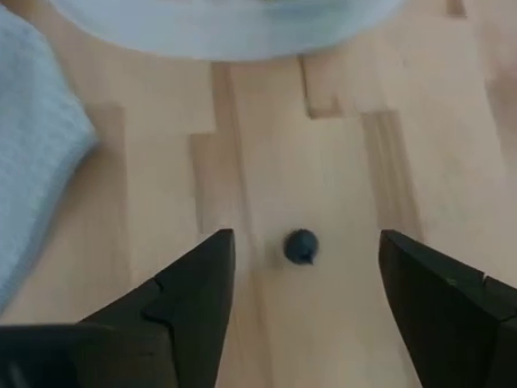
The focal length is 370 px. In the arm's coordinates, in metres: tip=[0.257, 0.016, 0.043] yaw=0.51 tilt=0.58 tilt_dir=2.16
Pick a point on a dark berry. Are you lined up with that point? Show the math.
Dark berry: at (301, 246)
Spot straight below the gripper: (311, 252)
Gap right in the picture: about -0.004 m
Gap up in the picture: about 0.002 m
Picture right, in the arm's axes = (cos(yaw), sin(yaw)) = (cos(0.51), sin(0.51)) = (0.873, 0.488)
Picture up, in the arm's axes = (-sin(yaw), cos(yaw)) = (-0.488, 0.873)
Move = gap right * picture right + gap up * picture up = -0.004 * (0.873, 0.488) + 0.002 * (-0.488, 0.873) = (-0.004, 0.000) m
New position = tip + move = (0.257, 0.016) + (-0.004, 0.000) = (0.253, 0.016) m
Length of the move = sqrt((-0.004)^2 + 0.000^2) = 0.004 m
Lined up (within 0.02 m)? 0.004 < 0.02, so yes
